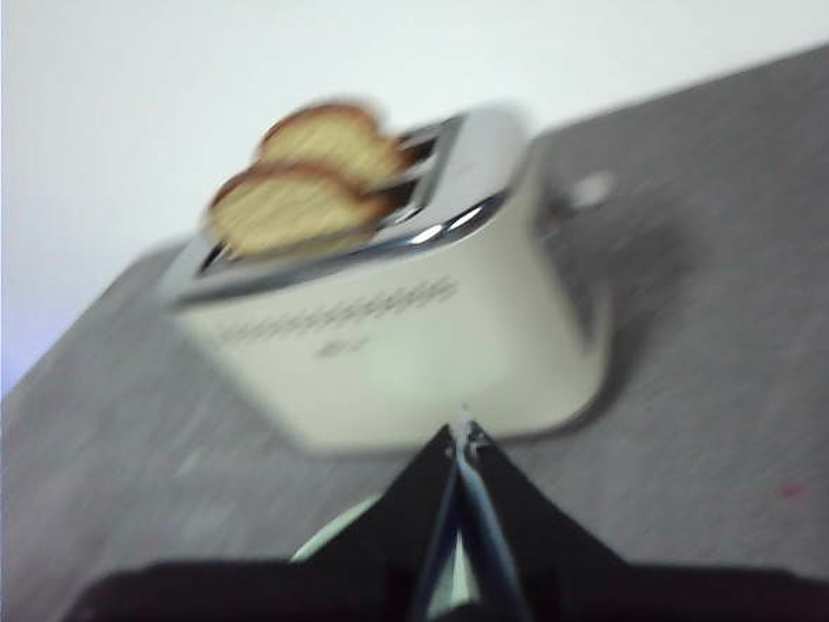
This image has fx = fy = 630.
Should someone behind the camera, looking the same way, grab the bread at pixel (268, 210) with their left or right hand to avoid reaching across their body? Left
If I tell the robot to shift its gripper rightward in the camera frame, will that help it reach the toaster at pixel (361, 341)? No
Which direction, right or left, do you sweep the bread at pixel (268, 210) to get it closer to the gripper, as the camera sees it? Right
